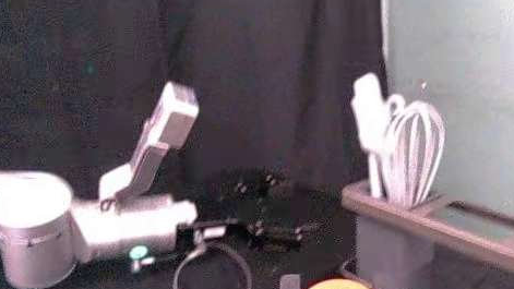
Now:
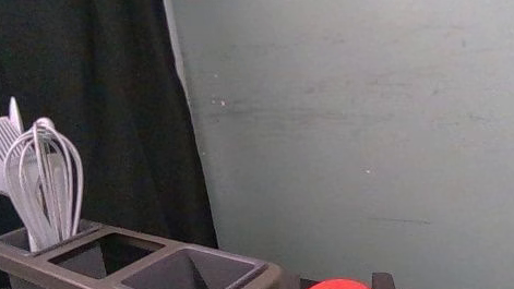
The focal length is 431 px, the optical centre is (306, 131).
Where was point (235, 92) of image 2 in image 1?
[439, 76]
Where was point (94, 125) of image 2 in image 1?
[306, 90]
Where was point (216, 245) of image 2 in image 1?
hidden
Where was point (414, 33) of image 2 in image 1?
out of view
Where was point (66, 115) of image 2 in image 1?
[287, 78]
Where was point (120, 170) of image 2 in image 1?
[320, 133]
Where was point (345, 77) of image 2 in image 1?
out of view
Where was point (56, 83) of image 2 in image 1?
[284, 49]
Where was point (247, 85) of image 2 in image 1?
[454, 71]
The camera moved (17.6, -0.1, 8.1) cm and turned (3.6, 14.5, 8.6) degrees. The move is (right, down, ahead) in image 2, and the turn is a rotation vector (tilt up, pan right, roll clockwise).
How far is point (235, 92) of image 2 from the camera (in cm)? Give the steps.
Same point in image 1: (439, 76)
Lens distortion: small
Without the rotation = (439, 76) rotated by (-3.6, -14.5, -8.6) degrees = (319, 95)
Disparity in x = 319 - 235 = 84 px
Pixels from centre = 319 - 306 = 13 px
Depth = (focal length * move right - pixels from centre * move ahead) / disparity = (431 * 17.6 - 13 * 8.1) / 84 = (7585.6 - 105.3) / 84 = 7480.3 / 84 = 89.1 cm
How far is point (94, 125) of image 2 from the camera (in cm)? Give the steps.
Same point in image 1: (306, 90)
Lens distortion: small
Without the rotation = (306, 90) rotated by (-3.6, -14.5, -8.6) degrees = (191, 125)
Disparity in x = 191 - 94 = 97 px
Pixels from centre = 191 - 306 = -115 px
Depth = (focal length * move right - pixels from centre * move ahead) / disparity = (431 * 17.6 - (-115) * 8.1) / 97 = (7585.6 - (-931.5)) / 97 = 8517.1 / 97 = 87.8 cm
